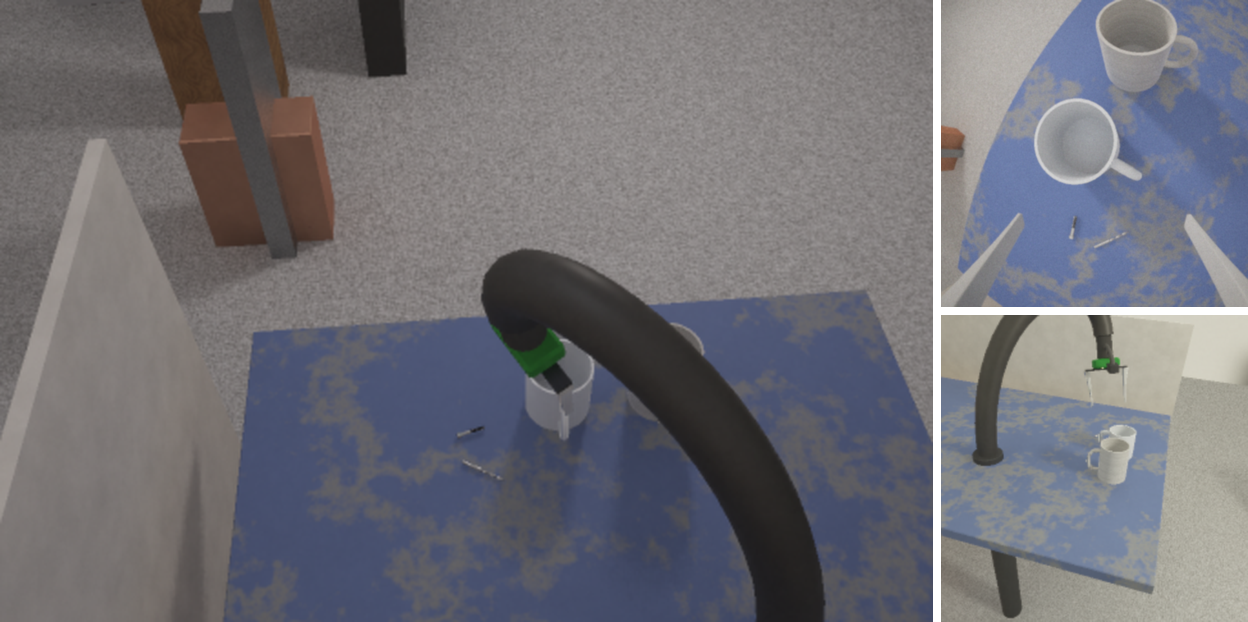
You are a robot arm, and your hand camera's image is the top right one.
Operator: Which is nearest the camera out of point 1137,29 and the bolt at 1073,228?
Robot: Point 1137,29.
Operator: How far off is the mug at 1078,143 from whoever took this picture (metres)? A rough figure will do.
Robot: 0.27 metres.
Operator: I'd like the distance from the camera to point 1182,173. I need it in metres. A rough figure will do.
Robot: 0.25 metres.
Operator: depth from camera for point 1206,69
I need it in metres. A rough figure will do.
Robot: 0.24 metres.
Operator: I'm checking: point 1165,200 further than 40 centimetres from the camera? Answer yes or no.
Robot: No.
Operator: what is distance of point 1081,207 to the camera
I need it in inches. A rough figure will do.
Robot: 11 inches.
